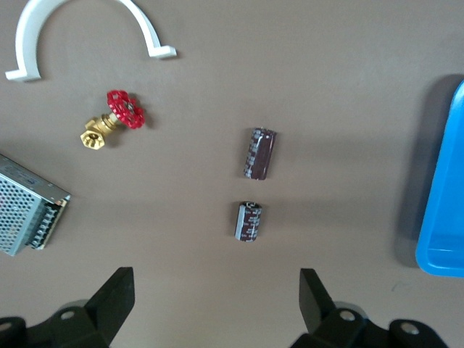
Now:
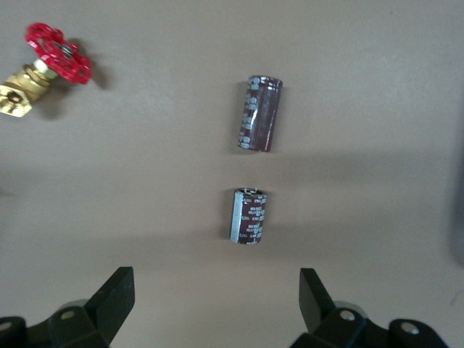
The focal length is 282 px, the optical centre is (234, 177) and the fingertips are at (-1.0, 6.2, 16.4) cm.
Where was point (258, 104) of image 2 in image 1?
[258, 148]
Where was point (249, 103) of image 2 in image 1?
[252, 146]
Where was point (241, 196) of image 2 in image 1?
[243, 208]
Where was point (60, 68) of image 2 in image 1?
[127, 121]
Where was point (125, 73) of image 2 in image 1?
[166, 118]
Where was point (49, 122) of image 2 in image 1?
[114, 151]
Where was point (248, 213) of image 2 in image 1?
[248, 220]
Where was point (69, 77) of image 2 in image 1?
[132, 126]
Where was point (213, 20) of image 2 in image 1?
[230, 84]
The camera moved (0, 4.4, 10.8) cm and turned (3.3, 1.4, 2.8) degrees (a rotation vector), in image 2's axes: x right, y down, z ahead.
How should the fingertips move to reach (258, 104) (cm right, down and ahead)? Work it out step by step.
In image 1: (258, 148)
Lens distortion: small
Corrected for the turn = (258, 148) rotated by (-3.3, -1.4, -2.8) degrees = (250, 163)
Disparity in y = 163 - 104 = 59 px
Pixels from centre = 163 - 177 = -14 px
Depth = (focal length * move down - pixels from centre * move ahead) / disparity = (282 * 4.4 - (-14) * 10.8) / 59 = (1240.8 - (-151.2)) / 59 = 1392 / 59 = 23.6 cm
Right of the camera = (x - centre x) * depth / focal length = (258 - 234) * 23.6 / 282 = 2.0 cm
Down from the camera = (y - centre y) * depth / focal length = (104 - 177) * 23.6 / 282 = -6.1 cm
From the fingertips = (right, down, depth) - fingertips = (2.0, -6.1, 23.6) - (-1.0, 6.2, 16.4) = (3.0, -12.3, 7.2) cm
Would the fingertips close on that exact spot? no
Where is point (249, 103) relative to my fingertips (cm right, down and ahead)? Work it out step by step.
In image 1: (252, 146)
Lens distortion: small
Corrected for the turn = (252, 146) rotated by (-3.3, -1.4, -2.8) degrees = (244, 162)
Disparity in y = 162 - 103 = 59 px
Pixels from centre = 162 - 177 = -15 px
Depth = (focal length * move down - pixels from centre * move ahead) / disparity = (282 * 4.4 - (-15) * 10.8) / 59 = (1240.8 - (-162)) / 59 = 1402.8 / 59 = 23.8 cm
Right of the camera = (x - centre x) * depth / focal length = (249 - 234) * 23.8 / 282 = 1.3 cm
Down from the camera = (y - centre y) * depth / focal length = (103 - 177) * 23.8 / 282 = -6.2 cm
From the fingertips = (right, down, depth) - fingertips = (1.3, -6.2, 23.8) - (-1.0, 6.2, 16.4) = (2.3, -12.4, 7.4) cm
Would the fingertips close on that exact spot? no
